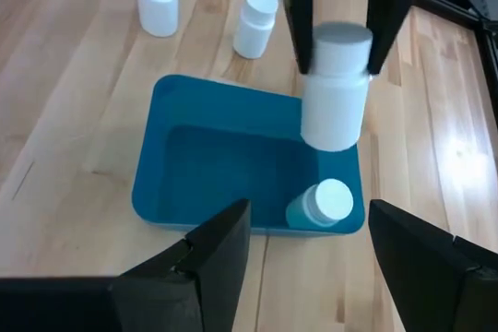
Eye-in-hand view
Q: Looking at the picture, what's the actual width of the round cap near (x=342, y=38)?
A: approx. 2.9 cm
